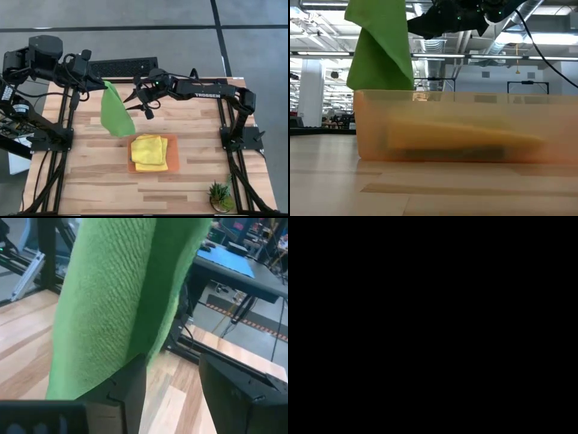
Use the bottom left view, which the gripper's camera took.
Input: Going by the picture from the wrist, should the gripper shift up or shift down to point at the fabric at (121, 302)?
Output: Up, in the image.
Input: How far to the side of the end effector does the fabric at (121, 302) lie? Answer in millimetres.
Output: Should be 29 millimeters left.
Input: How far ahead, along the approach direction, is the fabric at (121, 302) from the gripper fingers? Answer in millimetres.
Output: Approximately 11 millimeters.
